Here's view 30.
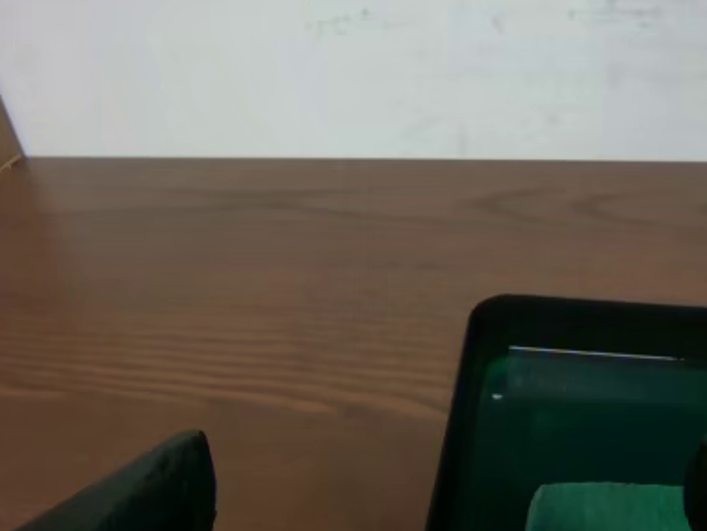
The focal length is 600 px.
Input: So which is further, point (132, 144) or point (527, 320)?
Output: Point (132, 144).
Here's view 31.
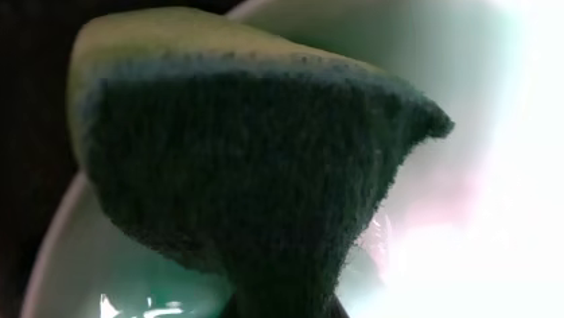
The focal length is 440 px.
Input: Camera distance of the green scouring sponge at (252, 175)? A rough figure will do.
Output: About 72mm.
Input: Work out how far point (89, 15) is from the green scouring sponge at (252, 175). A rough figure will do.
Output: About 47mm.
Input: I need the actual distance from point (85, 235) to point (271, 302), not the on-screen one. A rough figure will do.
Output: About 46mm.
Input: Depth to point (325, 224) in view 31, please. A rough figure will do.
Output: About 74mm.
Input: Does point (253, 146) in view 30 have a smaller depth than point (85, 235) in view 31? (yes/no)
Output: No.
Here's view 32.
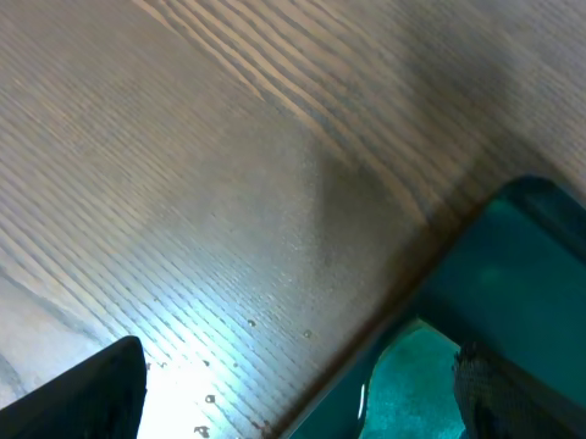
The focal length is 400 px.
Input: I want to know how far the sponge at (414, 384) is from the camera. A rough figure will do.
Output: About 219mm.
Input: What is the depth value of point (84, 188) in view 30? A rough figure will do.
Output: About 642mm.
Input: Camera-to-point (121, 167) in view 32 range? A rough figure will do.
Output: About 258mm.
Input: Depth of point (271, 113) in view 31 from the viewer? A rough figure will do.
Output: About 72mm.
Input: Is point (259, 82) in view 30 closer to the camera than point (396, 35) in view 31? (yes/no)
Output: No.
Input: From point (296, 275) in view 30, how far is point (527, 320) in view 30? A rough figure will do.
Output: About 187mm.
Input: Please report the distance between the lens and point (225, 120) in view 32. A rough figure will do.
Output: About 261mm.
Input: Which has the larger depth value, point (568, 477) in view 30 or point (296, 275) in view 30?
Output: Point (296, 275) in view 30.
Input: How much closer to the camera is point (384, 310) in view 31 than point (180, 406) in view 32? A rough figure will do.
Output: 134mm.
